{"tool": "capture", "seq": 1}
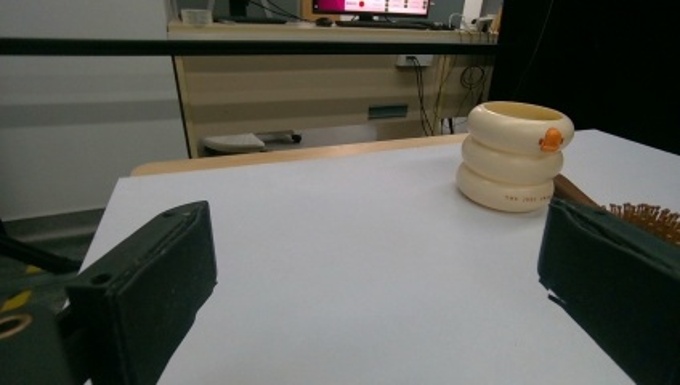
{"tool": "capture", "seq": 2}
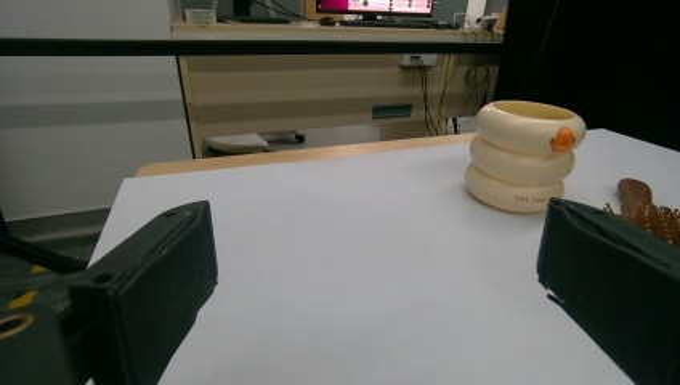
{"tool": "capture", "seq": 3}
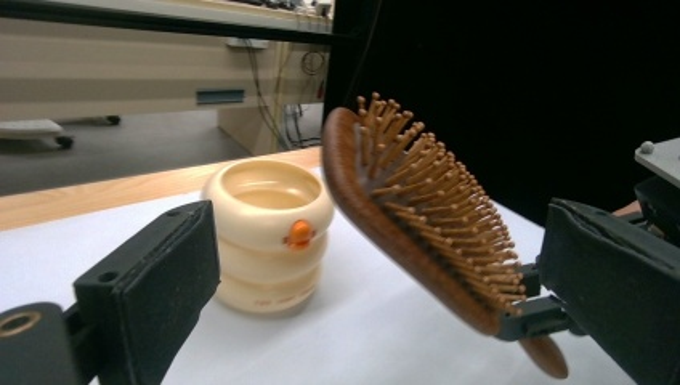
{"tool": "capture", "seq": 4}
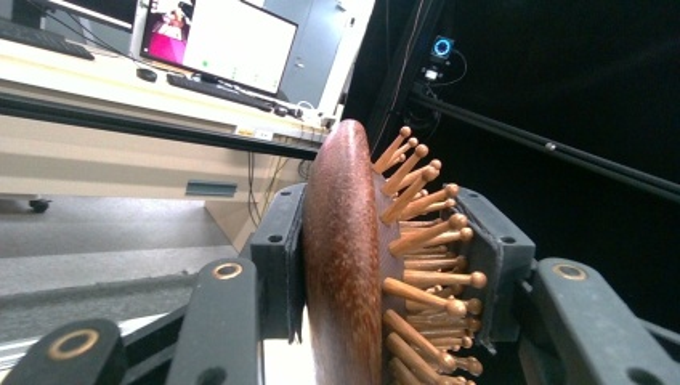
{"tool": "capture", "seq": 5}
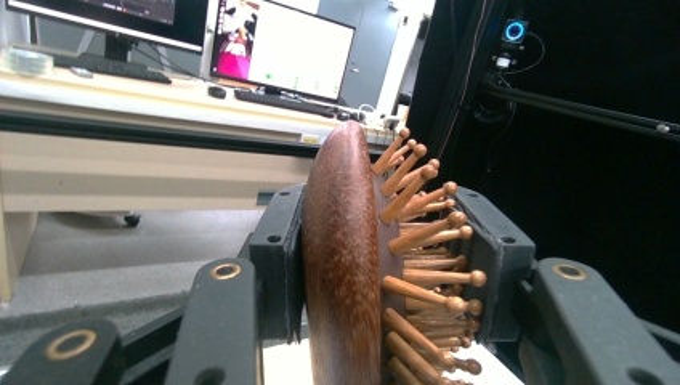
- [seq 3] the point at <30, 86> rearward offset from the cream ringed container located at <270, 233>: 32.5 in
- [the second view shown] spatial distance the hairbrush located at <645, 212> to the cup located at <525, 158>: 4.2 in
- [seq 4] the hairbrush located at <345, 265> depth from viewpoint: 2.8 in
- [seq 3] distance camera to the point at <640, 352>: 2.6 in
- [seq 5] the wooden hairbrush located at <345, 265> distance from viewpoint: 2.9 in
